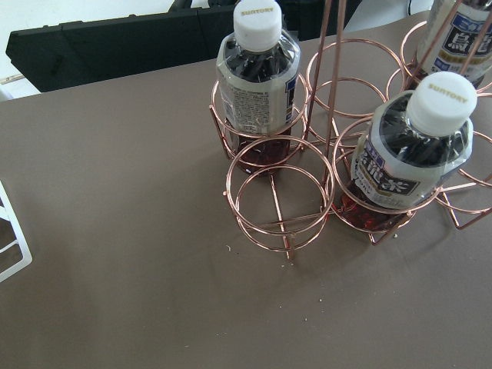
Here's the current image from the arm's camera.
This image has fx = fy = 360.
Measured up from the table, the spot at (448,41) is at 145 mm.
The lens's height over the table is 378 mm.
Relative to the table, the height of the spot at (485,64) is 127 mm.
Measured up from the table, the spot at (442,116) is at 210 mm.
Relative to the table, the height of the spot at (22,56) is 15 mm.
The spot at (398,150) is 178 mm above the table.
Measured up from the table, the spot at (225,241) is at 0 mm.
